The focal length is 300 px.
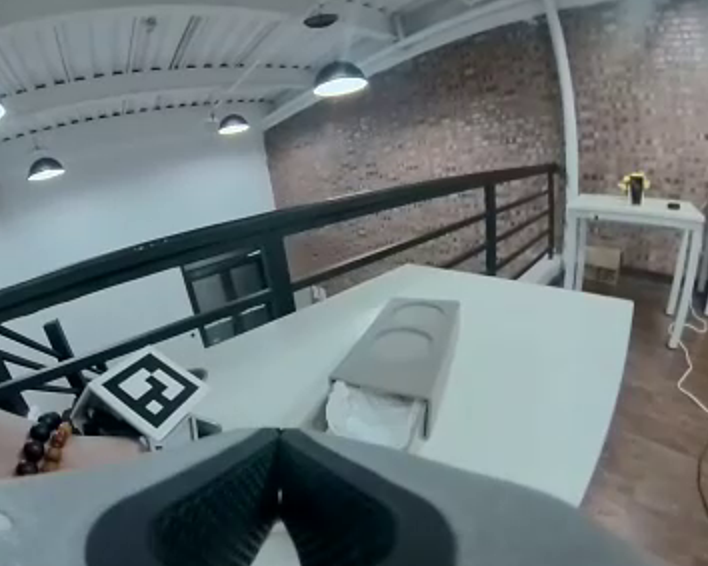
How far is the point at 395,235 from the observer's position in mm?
4116

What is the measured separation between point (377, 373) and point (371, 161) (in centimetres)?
417.0

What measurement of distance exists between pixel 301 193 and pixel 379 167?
6.609 feet

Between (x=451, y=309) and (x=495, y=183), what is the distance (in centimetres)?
147.6

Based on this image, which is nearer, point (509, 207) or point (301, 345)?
point (301, 345)

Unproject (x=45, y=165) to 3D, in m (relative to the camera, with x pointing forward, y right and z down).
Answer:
(2.275, -3.562, -1.445)

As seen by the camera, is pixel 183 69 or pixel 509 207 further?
pixel 183 69

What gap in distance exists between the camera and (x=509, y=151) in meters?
2.82

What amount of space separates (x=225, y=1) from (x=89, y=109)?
307.2 centimetres

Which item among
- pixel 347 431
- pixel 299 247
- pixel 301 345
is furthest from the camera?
pixel 299 247

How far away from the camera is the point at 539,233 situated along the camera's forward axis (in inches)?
108.87

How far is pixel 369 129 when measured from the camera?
3.95 metres

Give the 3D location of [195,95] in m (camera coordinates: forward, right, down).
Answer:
(3.916, -2.412, -3.062)

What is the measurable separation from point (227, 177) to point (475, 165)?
4116mm

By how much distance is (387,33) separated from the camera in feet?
9.68

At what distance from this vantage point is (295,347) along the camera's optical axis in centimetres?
53.9

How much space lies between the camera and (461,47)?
8.888 feet

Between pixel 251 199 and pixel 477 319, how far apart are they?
18.230 feet

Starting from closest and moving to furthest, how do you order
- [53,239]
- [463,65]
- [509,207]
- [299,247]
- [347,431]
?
1. [347,431]
2. [509,207]
3. [463,65]
4. [53,239]
5. [299,247]

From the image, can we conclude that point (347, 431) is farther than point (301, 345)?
No

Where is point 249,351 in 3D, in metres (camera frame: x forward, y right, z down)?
(0.538, -0.194, 0.130)

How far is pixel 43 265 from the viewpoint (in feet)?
10.57

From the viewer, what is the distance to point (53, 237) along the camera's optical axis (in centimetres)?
326.5
